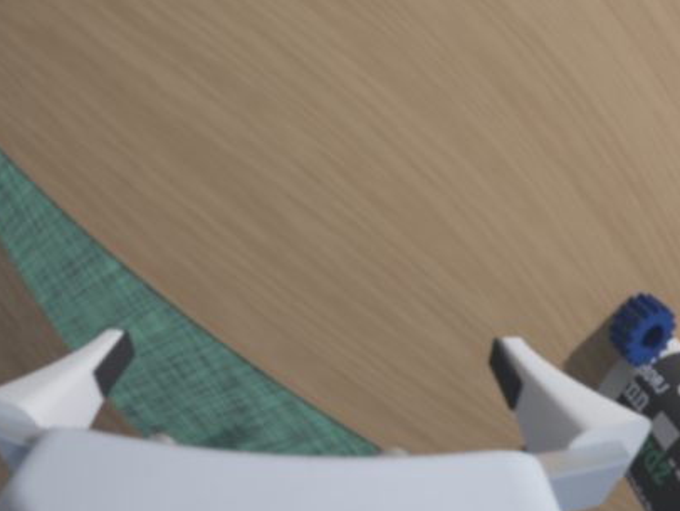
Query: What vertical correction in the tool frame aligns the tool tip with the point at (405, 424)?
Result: 7.6 cm down
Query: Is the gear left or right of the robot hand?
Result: Right
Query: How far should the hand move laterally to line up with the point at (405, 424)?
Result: 4.0 cm to the right
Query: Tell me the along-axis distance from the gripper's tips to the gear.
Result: About 3.5 cm
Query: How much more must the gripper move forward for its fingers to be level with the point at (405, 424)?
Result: About 4.9 cm
